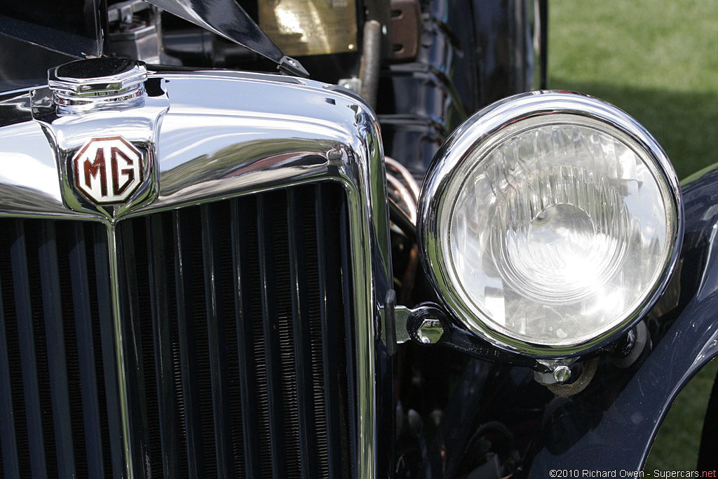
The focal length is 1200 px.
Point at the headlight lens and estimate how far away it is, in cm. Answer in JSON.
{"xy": [549, 223], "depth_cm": 94.3}
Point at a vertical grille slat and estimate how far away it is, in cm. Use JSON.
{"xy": [348, 329], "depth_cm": 96.5}
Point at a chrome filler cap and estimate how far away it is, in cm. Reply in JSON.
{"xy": [97, 84], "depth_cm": 88.9}
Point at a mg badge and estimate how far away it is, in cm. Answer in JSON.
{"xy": [109, 170], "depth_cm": 87.1}
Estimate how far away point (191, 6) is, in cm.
102.6
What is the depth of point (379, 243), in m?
0.96
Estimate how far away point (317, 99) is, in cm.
94.8
